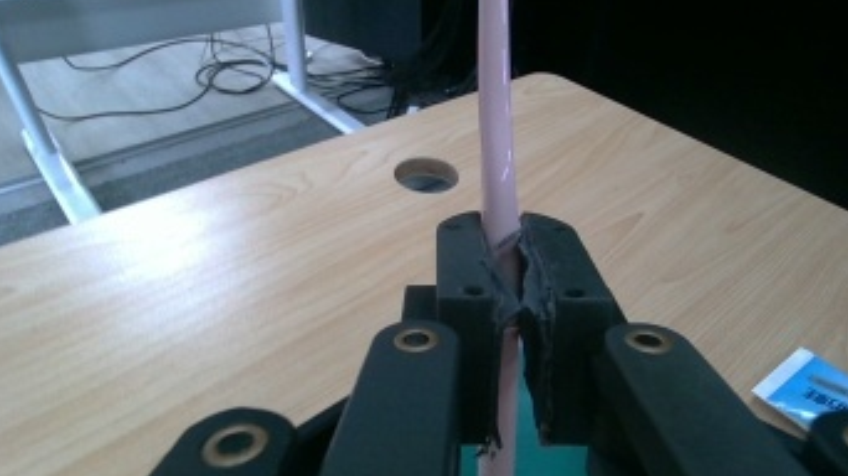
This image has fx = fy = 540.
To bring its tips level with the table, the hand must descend 143 millimeters.
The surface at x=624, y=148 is 0 millimeters above the table.
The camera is 223 millimeters above the table.
